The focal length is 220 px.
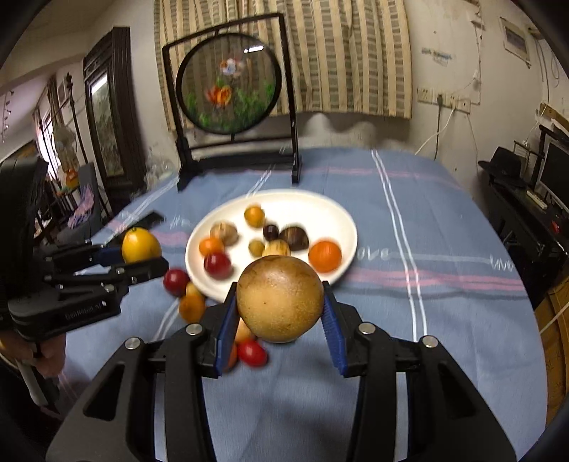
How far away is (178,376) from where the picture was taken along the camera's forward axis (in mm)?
50

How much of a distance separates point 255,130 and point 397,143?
2.591 feet

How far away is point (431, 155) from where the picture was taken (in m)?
0.908

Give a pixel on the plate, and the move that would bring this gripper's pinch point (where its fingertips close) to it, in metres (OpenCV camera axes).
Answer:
(341, 213), offset (0.094, -0.066, 0.211)

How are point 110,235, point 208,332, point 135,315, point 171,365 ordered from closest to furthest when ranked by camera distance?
1. point 171,365
2. point 208,332
3. point 135,315
4. point 110,235

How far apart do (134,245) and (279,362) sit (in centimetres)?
17.6

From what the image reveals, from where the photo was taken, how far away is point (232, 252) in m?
0.337

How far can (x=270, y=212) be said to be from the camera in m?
0.404

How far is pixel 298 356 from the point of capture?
0.198 m

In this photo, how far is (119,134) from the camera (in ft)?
3.769

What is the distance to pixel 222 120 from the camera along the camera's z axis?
52.3cm

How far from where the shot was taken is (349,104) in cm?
89.7

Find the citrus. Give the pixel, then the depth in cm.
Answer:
[141, 245], 15.2 cm

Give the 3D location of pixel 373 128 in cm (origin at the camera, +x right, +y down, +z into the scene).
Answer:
(47.8, -54.1, 98.1)

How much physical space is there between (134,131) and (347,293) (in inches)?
68.05

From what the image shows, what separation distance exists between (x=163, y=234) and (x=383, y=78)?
3.404 feet

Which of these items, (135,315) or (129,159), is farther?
(129,159)

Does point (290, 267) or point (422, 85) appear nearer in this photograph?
point (290, 267)

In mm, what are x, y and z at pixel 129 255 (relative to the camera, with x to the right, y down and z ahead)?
(-126, 19, 149)

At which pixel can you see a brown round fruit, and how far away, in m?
(280, 298), 0.092 m
